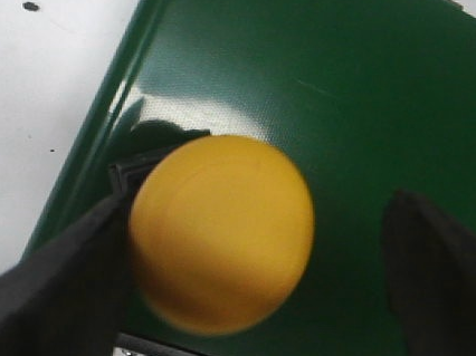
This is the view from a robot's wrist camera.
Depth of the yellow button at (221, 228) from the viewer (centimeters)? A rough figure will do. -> 11
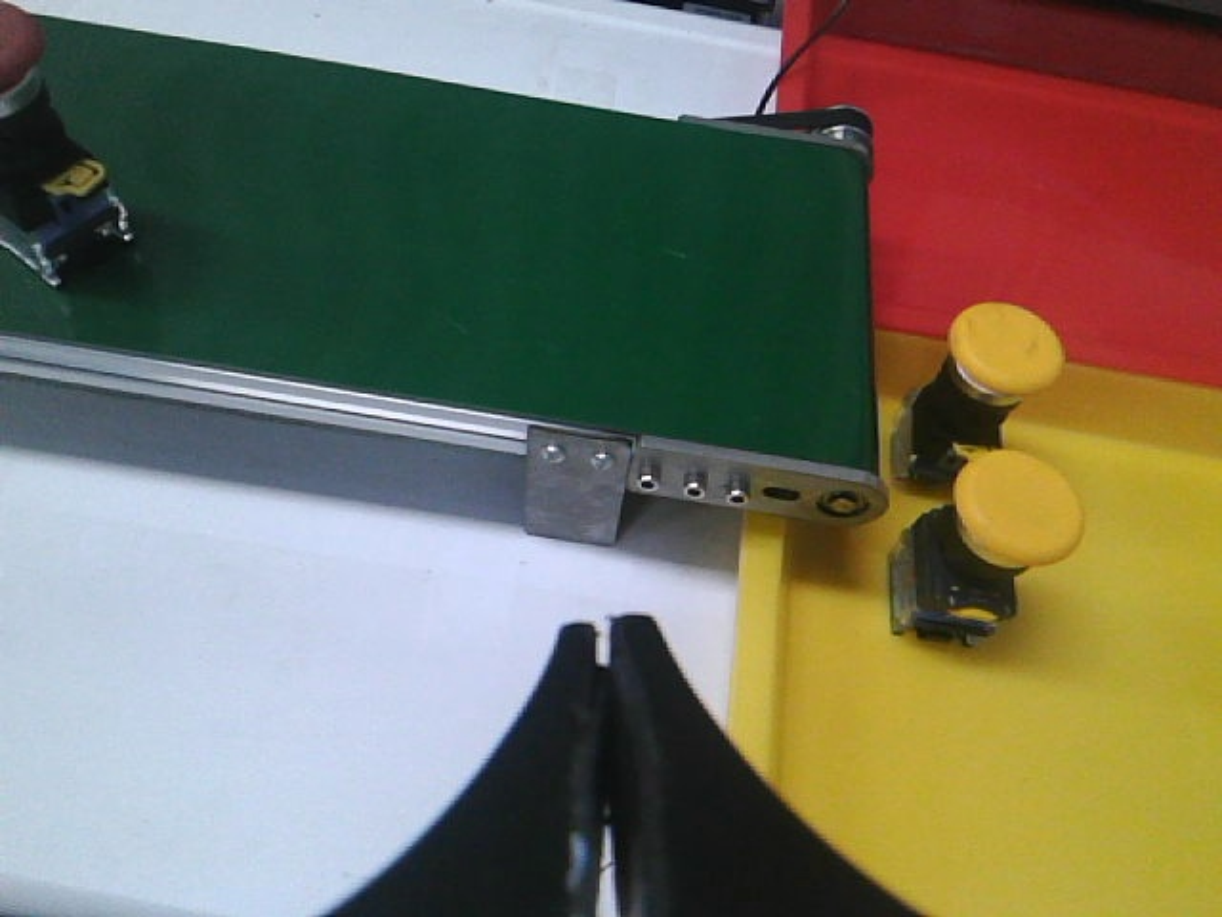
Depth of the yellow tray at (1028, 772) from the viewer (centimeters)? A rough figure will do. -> 31
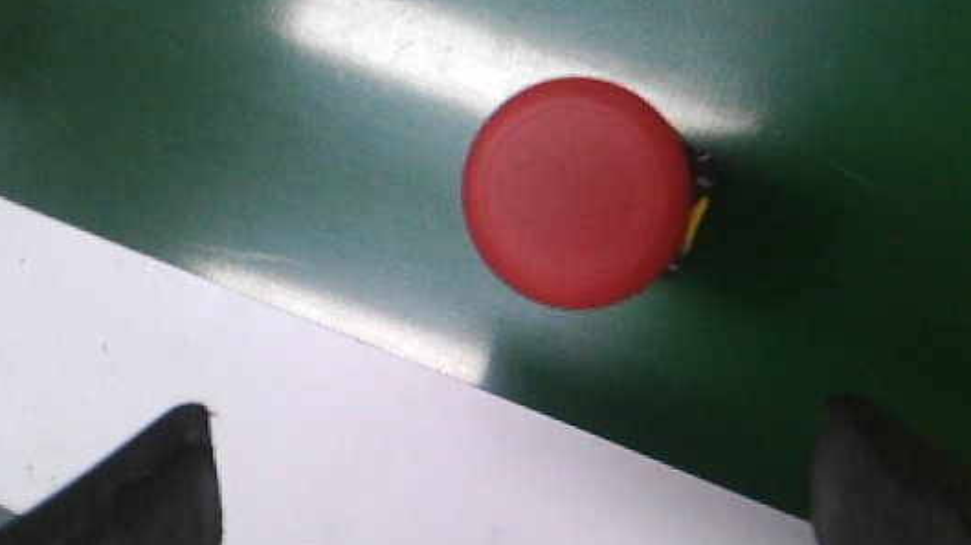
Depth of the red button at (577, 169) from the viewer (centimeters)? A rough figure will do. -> 13
